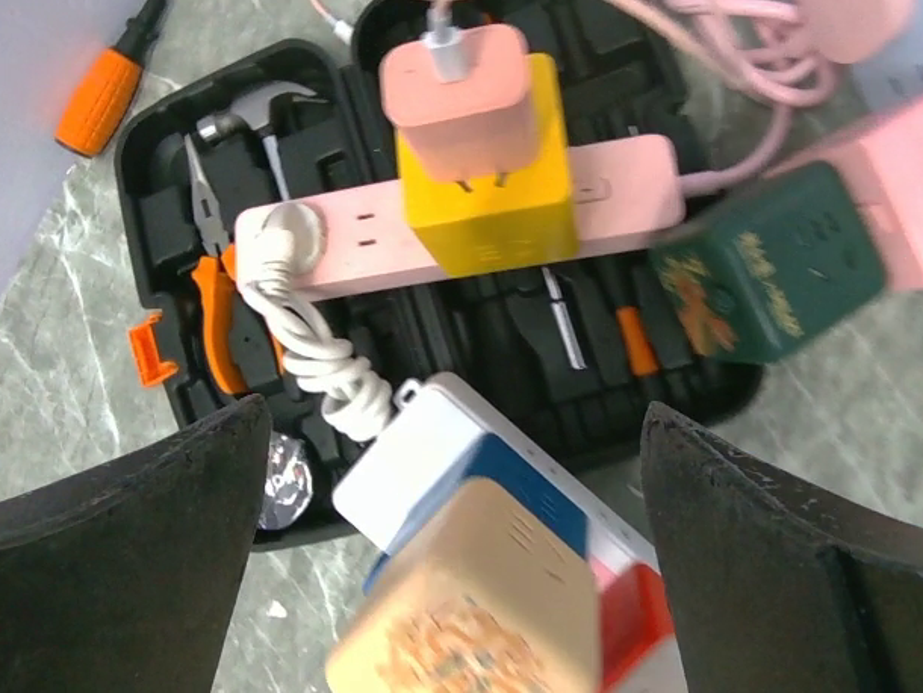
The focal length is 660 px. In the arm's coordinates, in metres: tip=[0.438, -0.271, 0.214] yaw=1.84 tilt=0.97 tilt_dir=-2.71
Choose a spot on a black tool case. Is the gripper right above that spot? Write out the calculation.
Black tool case: pixel (471, 326)
Spot straight below the gripper: (554, 390)
Gap right in the image ~ -0.041 m
Gap up in the image ~ 0.032 m
Image right, in the arm's axes = (cos(yaw), sin(yaw)) = (cos(1.84), sin(1.84)) = (-0.266, 0.964)
Image up, in the arm's axes = (-sin(yaw), cos(yaw)) = (-0.964, -0.266)
Move = gap right * image right + gap up * image up = -0.041 * (-0.266, 0.964) + 0.032 * (-0.964, -0.266) = (-0.020, -0.048) m
Goal = tip + move = (0.438, -0.271) + (-0.020, -0.048) = (0.418, -0.319) m
Length of the move = sqrt((-0.020)**2 + (-0.048)**2) = 0.052 m
Lined up (within 0.02 m)? 0.052 >= 0.02, so no
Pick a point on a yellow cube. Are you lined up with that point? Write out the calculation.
Yellow cube: pixel (494, 227)
Spot straight below the gripper: (554, 390)
Gap right in the image ~ -0.009 m
Gap up in the image ~ 0.061 m
Image right, in the arm's axes = (cos(yaw), sin(yaw)) = (cos(1.84), sin(1.84)) = (-0.266, 0.964)
Image up, in the arm's axes = (-sin(yaw), cos(yaw)) = (-0.964, -0.266)
Move = gap right * image right + gap up * image up = -0.009 * (-0.266, 0.964) + 0.061 * (-0.964, -0.266) = (-0.056, -0.025) m
Goal = tip + move = (0.438, -0.271) + (-0.056, -0.025) = (0.382, -0.296) m
Length of the move = sqrt((-0.056)**2 + (-0.025)**2) = 0.061 m
Lined up (within 0.02 m)? 0.061 >= 0.02, so no
